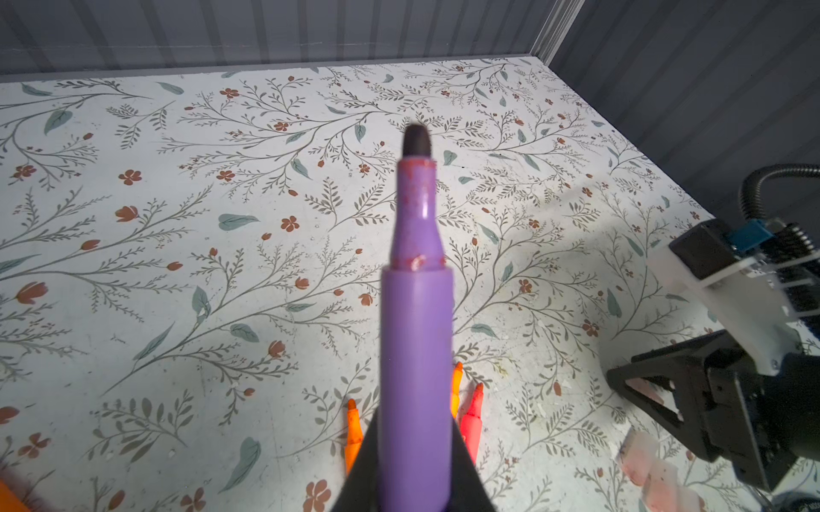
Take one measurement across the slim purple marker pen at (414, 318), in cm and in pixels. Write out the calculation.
True size ≈ 1.4 cm
Edge pixels: (380, 318), (451, 318)
Apparent size = 451 - 380 = 71 px
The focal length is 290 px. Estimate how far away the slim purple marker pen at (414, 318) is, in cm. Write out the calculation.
Distance = focal length × true size / apparent size = 290 × 1.4 / 71 = 5.7 cm
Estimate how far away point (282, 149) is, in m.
0.32
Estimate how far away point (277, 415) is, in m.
0.20
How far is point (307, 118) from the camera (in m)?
0.35
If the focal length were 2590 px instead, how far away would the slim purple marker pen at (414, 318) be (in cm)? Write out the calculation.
Distance = focal length × true size / apparent size = 2590 × 1.4 / 71 = 51.1 cm
